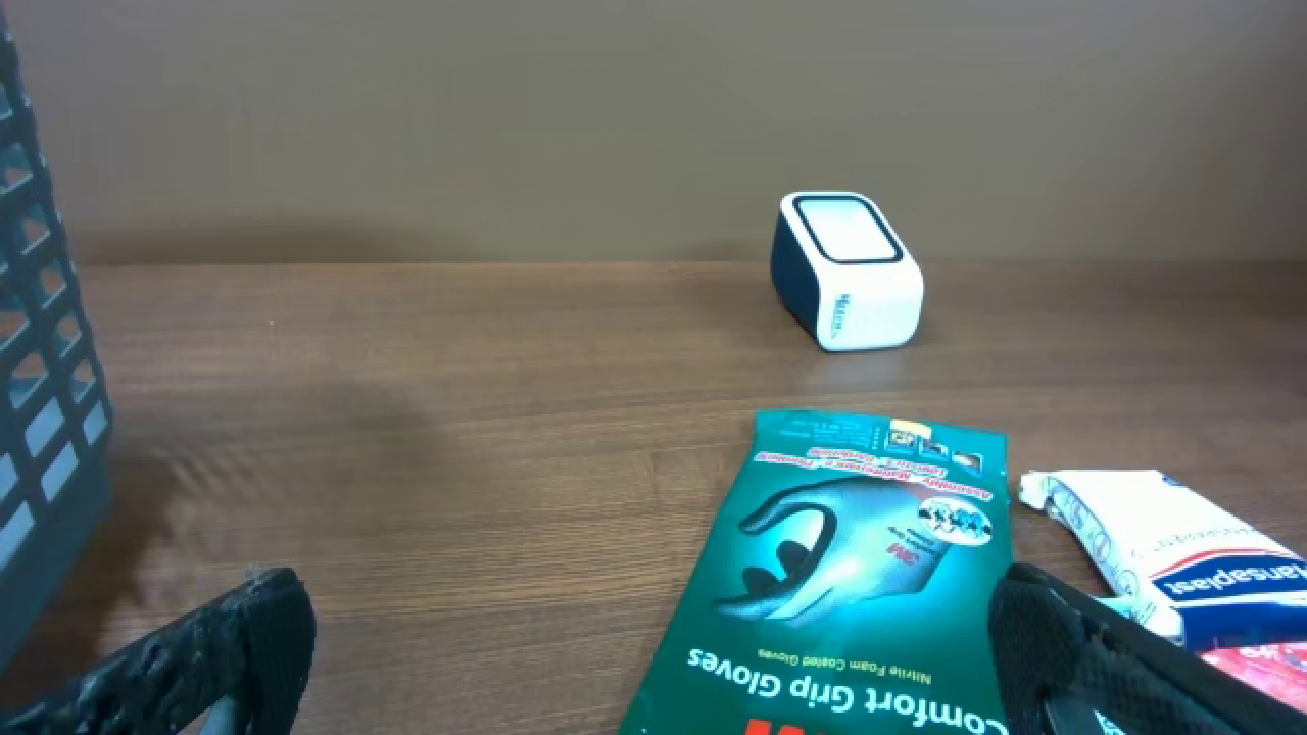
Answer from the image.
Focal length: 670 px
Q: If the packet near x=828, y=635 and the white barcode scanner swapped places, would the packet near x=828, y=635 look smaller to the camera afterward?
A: yes
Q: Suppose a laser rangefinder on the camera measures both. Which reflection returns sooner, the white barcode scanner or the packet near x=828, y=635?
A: the packet
